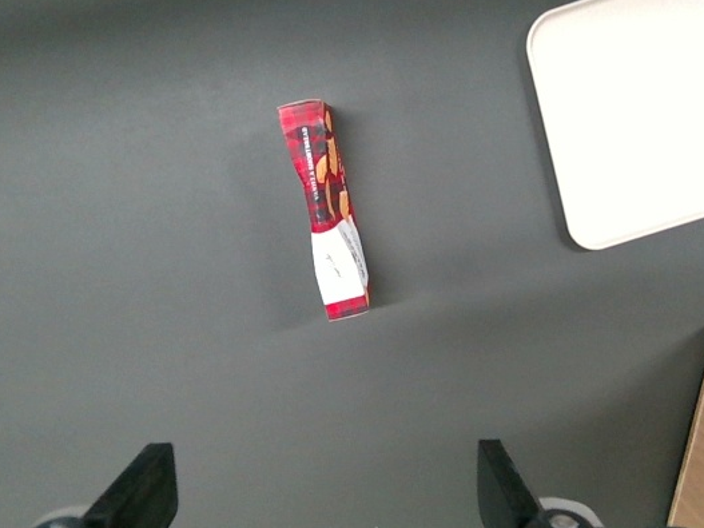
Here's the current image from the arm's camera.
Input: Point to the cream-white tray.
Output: (677, 99)
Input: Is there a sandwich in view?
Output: no
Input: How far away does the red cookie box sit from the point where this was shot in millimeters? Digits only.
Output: 504
